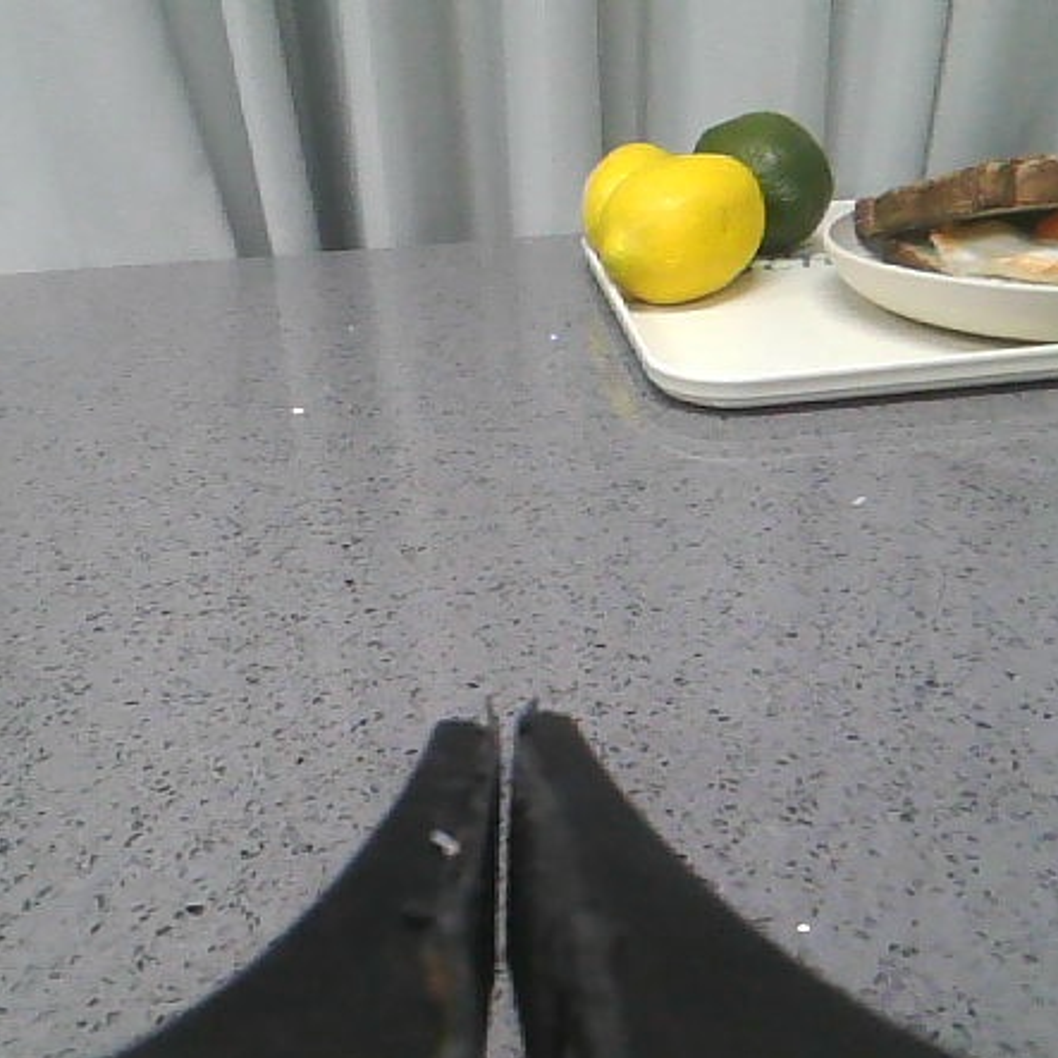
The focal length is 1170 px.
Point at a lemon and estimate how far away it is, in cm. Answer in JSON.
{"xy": [681, 225], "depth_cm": 49.5}
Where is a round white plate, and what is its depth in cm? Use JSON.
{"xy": [997, 309], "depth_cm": 42.5}
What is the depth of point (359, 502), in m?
0.368
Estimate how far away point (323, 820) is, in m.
0.231
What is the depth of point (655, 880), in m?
0.085
